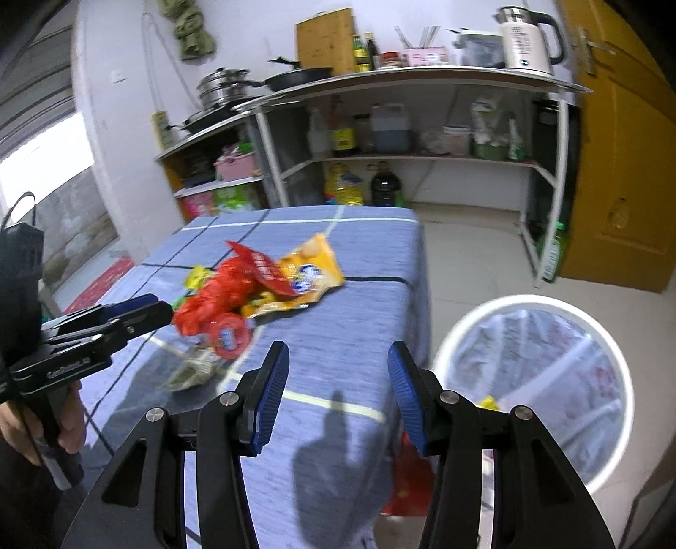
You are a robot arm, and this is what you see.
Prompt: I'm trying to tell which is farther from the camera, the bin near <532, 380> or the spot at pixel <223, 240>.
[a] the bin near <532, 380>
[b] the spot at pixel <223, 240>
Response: [b] the spot at pixel <223, 240>

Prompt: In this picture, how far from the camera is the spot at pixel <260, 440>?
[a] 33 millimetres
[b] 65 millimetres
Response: [b] 65 millimetres

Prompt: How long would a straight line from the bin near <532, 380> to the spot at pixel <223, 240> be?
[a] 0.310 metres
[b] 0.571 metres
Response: [b] 0.571 metres

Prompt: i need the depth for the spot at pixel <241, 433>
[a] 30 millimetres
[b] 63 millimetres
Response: [b] 63 millimetres

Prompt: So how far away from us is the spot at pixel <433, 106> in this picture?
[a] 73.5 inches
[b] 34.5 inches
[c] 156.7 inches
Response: [b] 34.5 inches

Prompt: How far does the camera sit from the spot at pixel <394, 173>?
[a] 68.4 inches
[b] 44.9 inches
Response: [b] 44.9 inches

